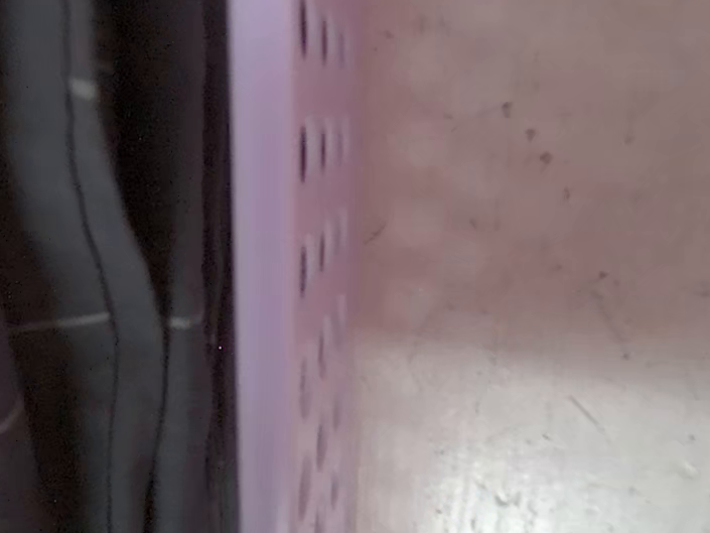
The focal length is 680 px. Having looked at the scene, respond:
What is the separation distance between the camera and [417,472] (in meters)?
0.152

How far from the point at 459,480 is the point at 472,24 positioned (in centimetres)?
8.8

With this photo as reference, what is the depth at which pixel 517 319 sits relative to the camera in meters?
0.142

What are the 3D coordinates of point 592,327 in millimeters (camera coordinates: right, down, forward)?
(46, 12, 139)

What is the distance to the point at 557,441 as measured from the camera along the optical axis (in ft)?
0.472

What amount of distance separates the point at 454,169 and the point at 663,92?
1.52 inches

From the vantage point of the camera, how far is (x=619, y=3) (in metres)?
0.129

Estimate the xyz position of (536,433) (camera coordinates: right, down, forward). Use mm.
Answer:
(37, 33, 145)

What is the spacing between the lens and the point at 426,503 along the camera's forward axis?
0.153m

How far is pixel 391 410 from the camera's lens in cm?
15.1

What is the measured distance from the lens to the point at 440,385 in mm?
148

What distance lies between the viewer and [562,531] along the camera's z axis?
14.7 centimetres

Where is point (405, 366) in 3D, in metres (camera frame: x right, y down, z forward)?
(0.010, 0.020, 0.148)

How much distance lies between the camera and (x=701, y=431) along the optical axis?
0.451 ft
